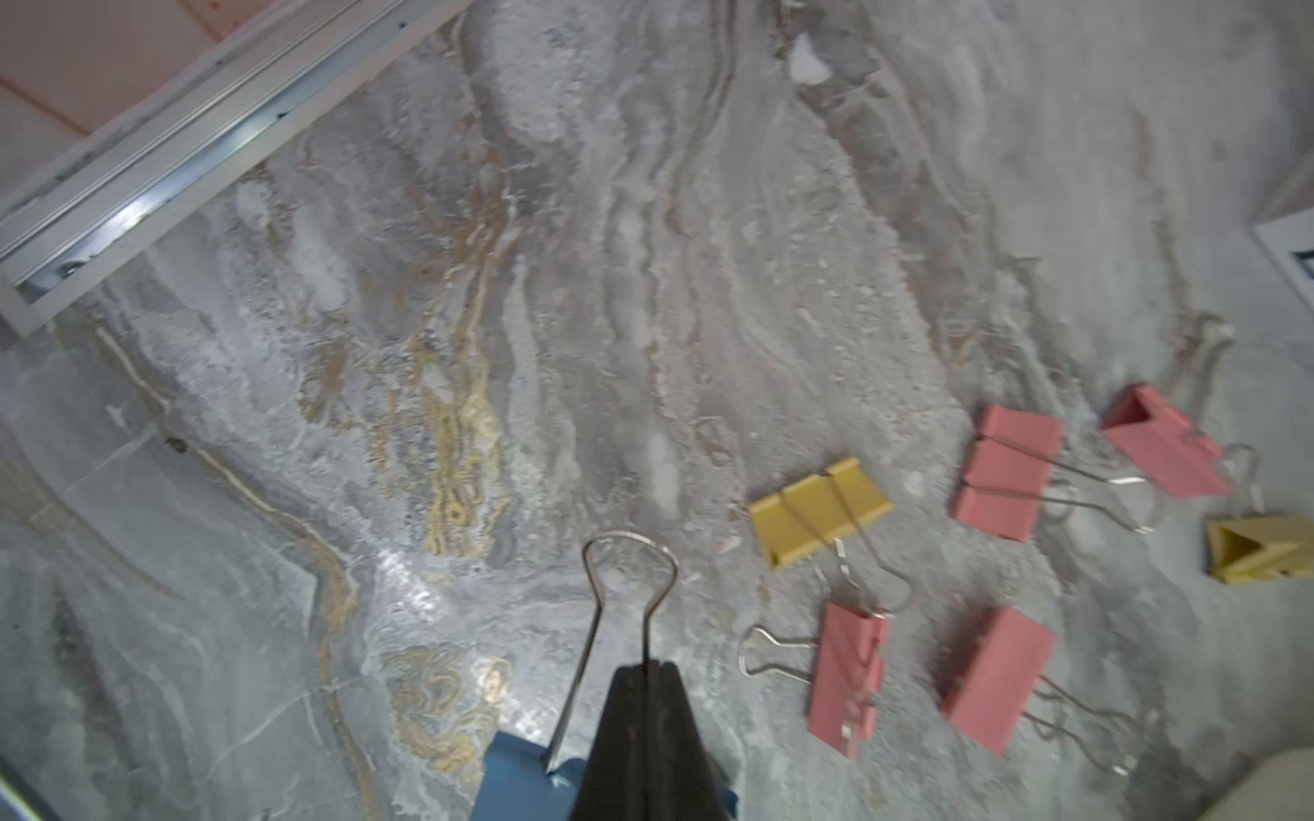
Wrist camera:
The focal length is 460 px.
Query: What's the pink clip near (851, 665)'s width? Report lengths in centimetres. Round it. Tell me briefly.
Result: Side to side, the width of the pink clip near (851, 665) is about 3 cm.
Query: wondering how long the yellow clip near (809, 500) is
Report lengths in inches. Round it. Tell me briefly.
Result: A ruler laid along the yellow clip near (809, 500) would read about 2 in.
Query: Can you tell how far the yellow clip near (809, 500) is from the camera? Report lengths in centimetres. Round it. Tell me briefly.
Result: The camera is separated from the yellow clip near (809, 500) by 19 cm.
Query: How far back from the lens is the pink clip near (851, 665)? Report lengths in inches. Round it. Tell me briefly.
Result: The z-distance from the camera to the pink clip near (851, 665) is 7 in.
